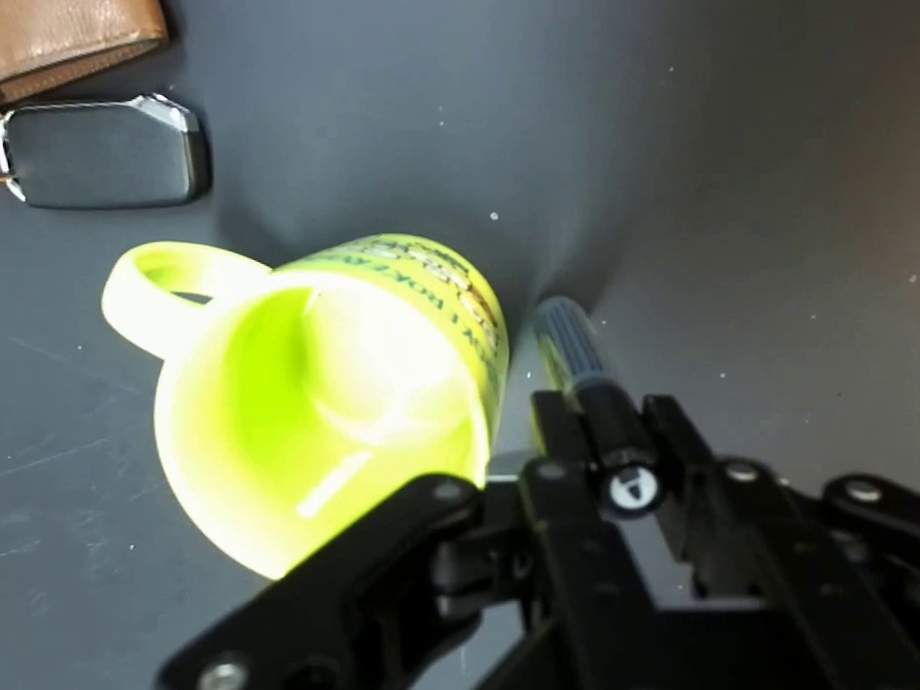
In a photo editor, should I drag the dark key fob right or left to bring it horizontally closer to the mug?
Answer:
right
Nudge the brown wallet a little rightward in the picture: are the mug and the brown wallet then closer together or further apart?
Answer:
closer together
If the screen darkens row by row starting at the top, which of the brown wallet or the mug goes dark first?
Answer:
the brown wallet
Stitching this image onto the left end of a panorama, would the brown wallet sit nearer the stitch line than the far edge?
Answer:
no
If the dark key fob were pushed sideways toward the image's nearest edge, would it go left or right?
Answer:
left
